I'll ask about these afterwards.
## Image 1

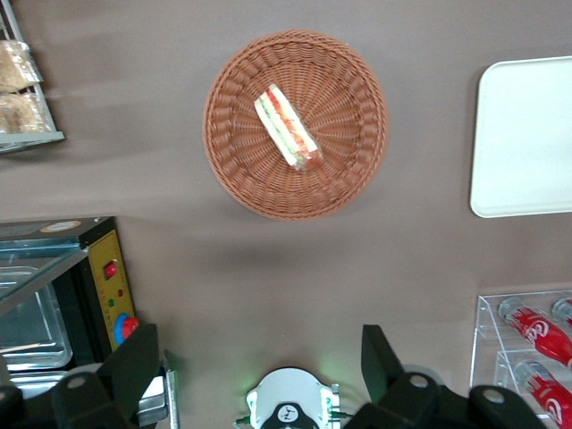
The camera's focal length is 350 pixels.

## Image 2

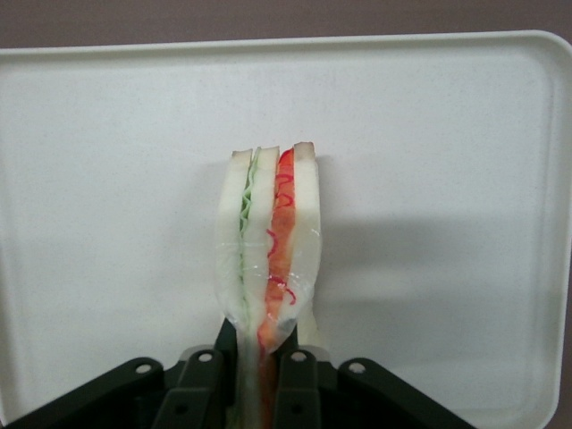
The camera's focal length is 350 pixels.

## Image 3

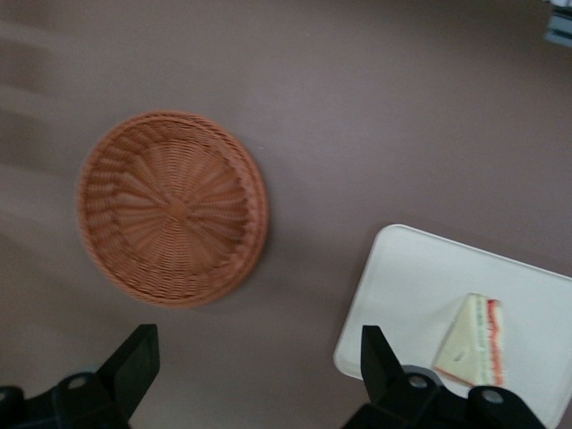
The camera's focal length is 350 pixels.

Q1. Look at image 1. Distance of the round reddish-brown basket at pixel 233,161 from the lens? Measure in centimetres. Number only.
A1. 59.1

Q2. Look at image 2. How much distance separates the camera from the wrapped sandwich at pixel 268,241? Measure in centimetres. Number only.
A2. 13.4

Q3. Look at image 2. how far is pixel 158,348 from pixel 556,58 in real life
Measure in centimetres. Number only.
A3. 31.4

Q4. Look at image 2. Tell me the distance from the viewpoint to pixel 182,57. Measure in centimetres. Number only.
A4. 21.1

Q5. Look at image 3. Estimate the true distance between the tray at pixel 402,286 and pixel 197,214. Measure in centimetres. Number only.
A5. 34.5

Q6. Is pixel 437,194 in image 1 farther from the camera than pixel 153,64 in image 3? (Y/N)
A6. Y

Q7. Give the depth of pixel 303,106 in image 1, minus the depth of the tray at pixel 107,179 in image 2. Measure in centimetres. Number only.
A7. 35.3

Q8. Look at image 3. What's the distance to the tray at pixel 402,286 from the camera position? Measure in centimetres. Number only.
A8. 55.2

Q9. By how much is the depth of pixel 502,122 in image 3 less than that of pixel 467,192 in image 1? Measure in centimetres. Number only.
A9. 11.7

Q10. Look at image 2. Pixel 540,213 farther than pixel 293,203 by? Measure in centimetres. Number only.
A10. 8.2

